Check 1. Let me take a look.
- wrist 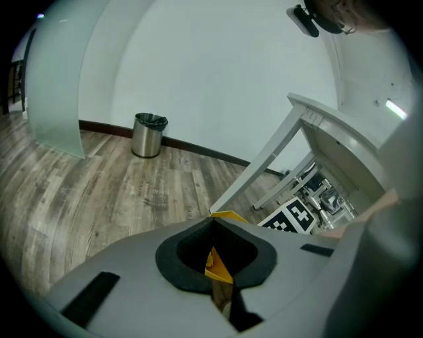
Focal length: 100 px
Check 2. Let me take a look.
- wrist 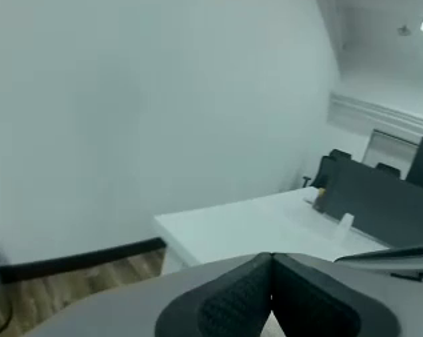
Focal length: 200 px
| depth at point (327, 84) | 264cm. |
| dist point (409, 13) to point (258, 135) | 273cm. |
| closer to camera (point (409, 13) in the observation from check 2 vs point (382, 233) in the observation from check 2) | Point (382, 233) in the observation from check 2. |
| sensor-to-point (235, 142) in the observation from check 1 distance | 118cm. |
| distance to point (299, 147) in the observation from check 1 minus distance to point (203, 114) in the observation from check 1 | 78cm. |
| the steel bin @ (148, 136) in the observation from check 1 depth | 61cm. |
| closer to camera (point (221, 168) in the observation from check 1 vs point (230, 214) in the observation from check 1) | Point (230, 214) in the observation from check 1. |
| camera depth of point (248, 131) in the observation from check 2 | 164cm. |
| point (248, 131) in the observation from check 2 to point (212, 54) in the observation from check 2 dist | 73cm. |
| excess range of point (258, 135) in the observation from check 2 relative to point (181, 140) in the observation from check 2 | 54cm. |
